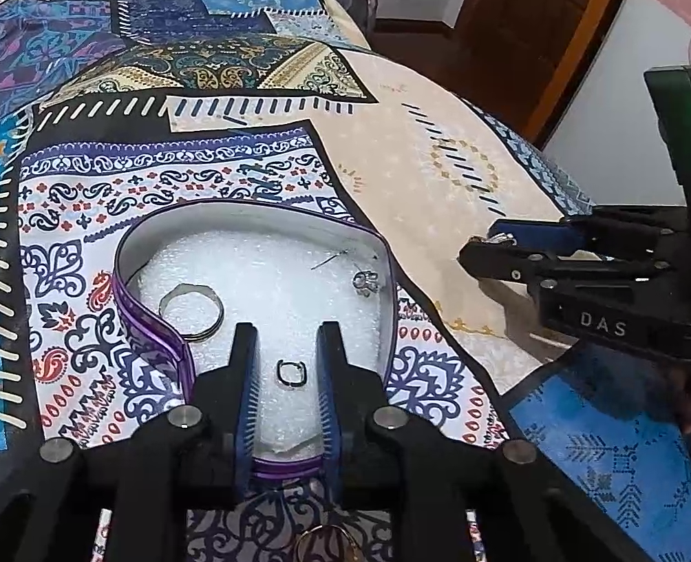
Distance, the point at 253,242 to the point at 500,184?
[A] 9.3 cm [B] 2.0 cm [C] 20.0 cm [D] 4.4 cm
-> [C]
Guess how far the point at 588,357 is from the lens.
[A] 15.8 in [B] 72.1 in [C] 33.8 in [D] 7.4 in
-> [D]
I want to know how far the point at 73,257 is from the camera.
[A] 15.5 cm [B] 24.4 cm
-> [A]
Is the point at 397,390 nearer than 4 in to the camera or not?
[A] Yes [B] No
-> [B]
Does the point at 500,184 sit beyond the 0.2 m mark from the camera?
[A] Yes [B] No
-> [A]
